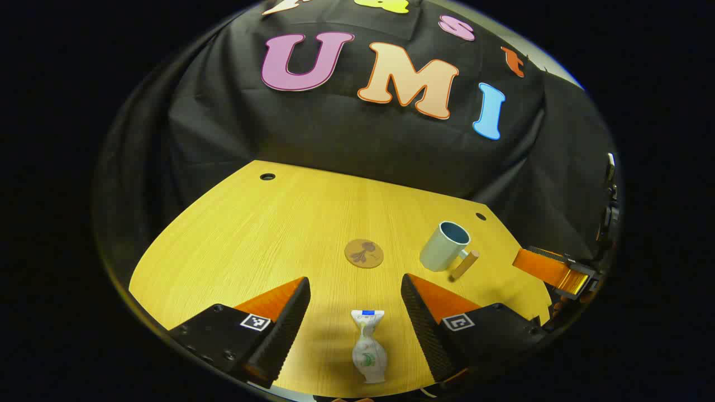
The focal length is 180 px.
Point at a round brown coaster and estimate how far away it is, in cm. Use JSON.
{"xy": [363, 253], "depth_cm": 34.2}
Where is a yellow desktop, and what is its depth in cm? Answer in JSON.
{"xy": [268, 234], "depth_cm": 32.6}
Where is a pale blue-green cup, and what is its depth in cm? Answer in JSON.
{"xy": [445, 245], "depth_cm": 28.5}
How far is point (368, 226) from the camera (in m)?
0.42
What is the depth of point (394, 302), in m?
0.26
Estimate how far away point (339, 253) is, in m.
0.33
